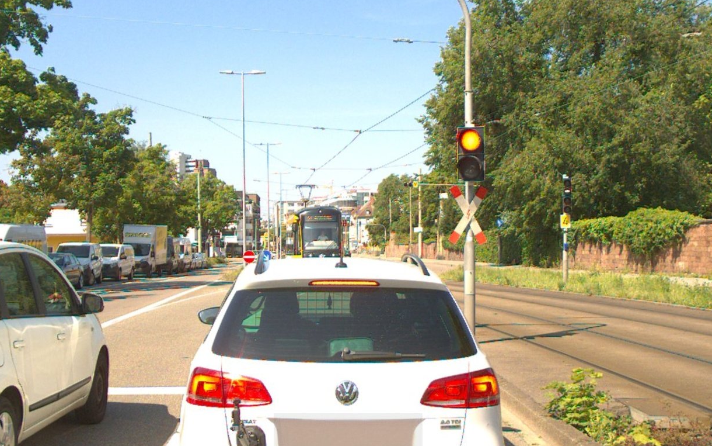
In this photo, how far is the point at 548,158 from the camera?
5185 cm

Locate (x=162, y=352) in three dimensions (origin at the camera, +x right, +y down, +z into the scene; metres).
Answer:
(-2.85, 1.82, 13.77)

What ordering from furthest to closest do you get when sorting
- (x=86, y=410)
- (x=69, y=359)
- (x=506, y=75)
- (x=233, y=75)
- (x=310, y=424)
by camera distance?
1. (x=506, y=75)
2. (x=233, y=75)
3. (x=86, y=410)
4. (x=69, y=359)
5. (x=310, y=424)

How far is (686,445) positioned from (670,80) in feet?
166

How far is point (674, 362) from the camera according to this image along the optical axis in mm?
11219

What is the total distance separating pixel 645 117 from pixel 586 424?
150 ft

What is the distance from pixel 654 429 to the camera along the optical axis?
7.66 meters

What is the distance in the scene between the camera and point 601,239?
46.5 metres

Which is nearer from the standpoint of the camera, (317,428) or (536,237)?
(317,428)

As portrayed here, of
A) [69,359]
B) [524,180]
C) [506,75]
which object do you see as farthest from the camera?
[506,75]

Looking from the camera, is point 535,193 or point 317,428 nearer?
point 317,428

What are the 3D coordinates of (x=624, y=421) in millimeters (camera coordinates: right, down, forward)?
(2204, 1553, 7772)

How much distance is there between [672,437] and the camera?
7.36 m

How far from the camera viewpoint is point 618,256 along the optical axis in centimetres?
4453

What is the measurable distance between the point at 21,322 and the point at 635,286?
22.1 metres

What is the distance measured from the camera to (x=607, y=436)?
22.6ft

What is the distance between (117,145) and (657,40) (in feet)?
105

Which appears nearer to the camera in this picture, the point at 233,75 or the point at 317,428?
the point at 317,428

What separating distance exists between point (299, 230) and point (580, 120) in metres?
17.4

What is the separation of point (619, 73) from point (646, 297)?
3081 cm

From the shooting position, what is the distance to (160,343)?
15.2 metres

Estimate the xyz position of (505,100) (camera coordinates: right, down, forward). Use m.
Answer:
(8.88, -6.95, 56.50)

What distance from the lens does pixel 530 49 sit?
56375mm
